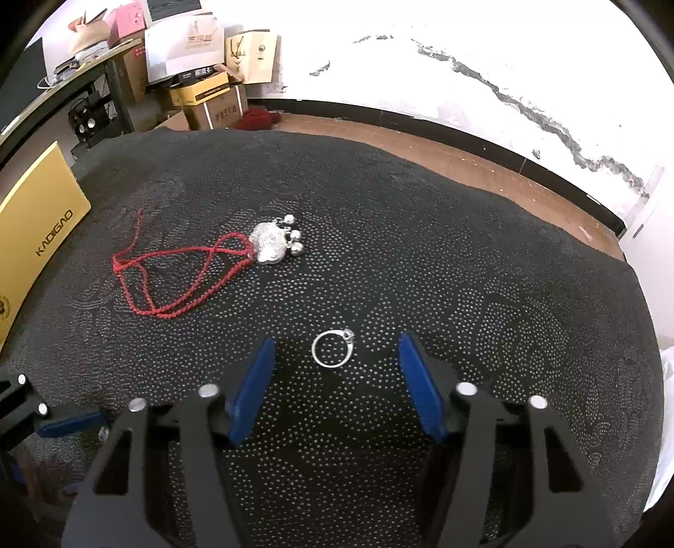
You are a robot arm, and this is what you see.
Operator: Roughly how much farther back than the spot at pixel (415, 243) is the spot at pixel (500, 161) in cm?
Robot: 89.4 cm
Operator: The spot at pixel (459, 385) to the spot at pixel (184, 161), how far in cm?
Robot: 32.4 cm
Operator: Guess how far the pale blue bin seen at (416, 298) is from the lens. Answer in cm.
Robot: no pale blue bin visible
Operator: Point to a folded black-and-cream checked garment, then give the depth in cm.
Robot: folded black-and-cream checked garment not visible
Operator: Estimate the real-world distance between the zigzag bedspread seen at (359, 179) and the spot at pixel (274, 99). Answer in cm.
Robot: not found
Operator: Give a pixel on a dark dotted cloth, and its distance along the optical axis in cm.
Robot: (484, 261), 15.6 cm
